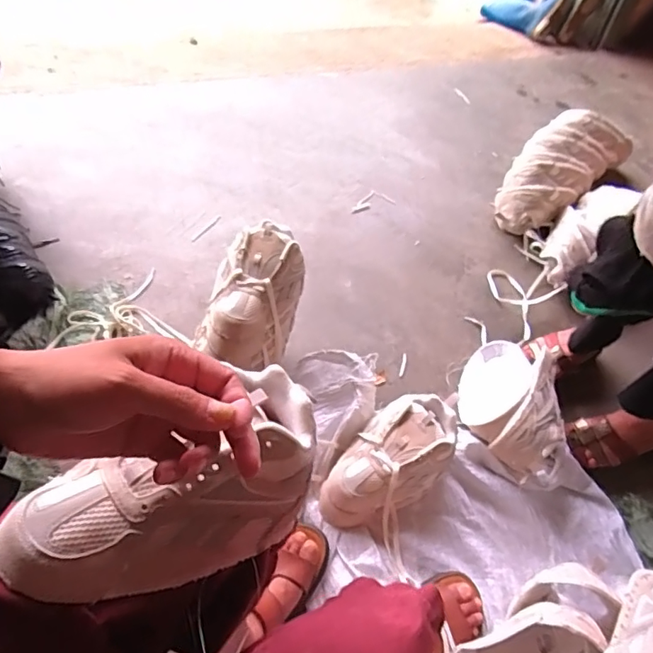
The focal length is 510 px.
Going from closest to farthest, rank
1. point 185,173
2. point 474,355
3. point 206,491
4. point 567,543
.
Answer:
point 206,491
point 567,543
point 474,355
point 185,173

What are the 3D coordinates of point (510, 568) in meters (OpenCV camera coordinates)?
(0.293, 0.384, 0.805)

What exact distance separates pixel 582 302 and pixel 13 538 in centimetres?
77.4

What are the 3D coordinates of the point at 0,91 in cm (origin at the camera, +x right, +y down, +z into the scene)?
(-88.2, -63.7, 137.1)

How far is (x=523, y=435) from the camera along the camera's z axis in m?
0.819

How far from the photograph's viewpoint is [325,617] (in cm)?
33.5

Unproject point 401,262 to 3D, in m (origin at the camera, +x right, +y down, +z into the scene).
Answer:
(0.177, -0.150, 1.189)

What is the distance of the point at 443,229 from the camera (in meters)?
1.259

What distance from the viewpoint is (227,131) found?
1.358m

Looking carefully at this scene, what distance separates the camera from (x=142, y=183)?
1231 mm

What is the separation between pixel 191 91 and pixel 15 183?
560mm

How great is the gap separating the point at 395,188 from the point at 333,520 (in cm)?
85.3

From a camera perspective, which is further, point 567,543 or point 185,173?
point 185,173

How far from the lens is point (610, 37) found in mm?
1773

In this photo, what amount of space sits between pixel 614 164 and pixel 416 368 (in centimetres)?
88.3

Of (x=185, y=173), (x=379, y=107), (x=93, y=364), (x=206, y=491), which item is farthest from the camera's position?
(x=379, y=107)

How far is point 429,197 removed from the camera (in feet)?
4.303

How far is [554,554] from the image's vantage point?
0.815m

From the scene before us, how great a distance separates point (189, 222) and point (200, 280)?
16.4 centimetres

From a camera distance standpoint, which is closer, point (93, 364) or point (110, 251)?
point (93, 364)

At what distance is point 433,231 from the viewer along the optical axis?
125.5 cm

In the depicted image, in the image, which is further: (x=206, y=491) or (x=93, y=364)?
(x=206, y=491)

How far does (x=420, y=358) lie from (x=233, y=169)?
688 millimetres
